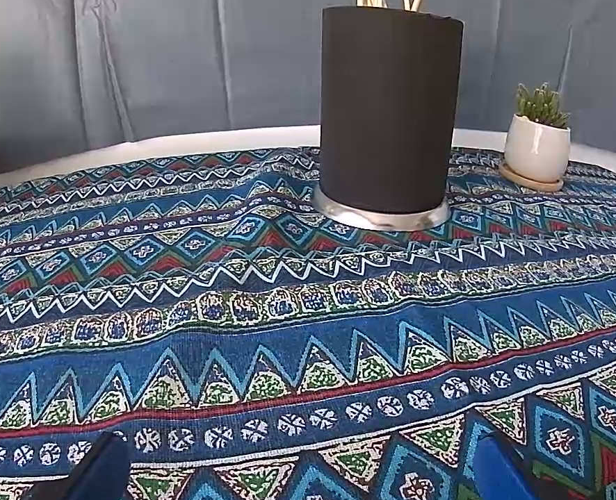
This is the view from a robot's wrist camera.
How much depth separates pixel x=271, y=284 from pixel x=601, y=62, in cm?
Approx. 35.2 cm
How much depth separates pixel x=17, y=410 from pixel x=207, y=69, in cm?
Approx. 38.7 cm
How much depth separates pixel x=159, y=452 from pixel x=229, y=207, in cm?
Approx. 21.2 cm
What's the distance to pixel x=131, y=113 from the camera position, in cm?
Approx. 55.3 cm
